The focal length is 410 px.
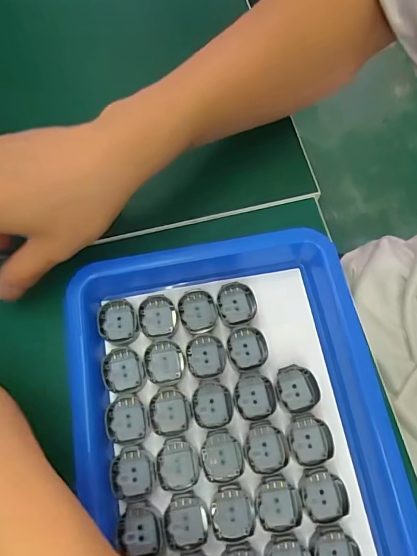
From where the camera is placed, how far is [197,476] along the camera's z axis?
23.5cm

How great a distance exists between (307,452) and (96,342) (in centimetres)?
14.7

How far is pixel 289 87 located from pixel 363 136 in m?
1.08

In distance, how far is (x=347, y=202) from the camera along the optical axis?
47.68 inches

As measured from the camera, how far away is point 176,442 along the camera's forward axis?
0.787 ft

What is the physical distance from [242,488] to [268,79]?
253 mm

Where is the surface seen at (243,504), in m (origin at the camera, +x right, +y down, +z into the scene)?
(0.020, 0.127, 0.229)

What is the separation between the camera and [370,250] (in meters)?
0.43

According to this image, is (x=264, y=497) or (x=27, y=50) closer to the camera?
(x=264, y=497)

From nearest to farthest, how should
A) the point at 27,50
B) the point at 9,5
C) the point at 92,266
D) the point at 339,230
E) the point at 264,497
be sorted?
the point at 264,497
the point at 92,266
the point at 9,5
the point at 27,50
the point at 339,230

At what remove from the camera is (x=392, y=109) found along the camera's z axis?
1186mm

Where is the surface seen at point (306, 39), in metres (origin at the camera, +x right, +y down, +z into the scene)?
(0.065, -0.158, 0.269)

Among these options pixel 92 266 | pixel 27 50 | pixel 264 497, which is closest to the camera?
pixel 264 497

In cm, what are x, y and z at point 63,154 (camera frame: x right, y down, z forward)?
(-7.8, -6.7, 21.9)

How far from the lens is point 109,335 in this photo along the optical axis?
0.859 ft

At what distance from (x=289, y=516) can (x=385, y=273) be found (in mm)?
221

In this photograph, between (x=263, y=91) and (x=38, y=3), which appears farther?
(x=38, y=3)

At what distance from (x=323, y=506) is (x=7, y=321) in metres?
0.23

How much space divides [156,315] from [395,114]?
1.21m

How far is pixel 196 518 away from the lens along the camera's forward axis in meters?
0.23

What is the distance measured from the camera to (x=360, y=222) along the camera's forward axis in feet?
3.56

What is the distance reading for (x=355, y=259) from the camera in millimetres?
413

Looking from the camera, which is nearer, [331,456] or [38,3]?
[331,456]
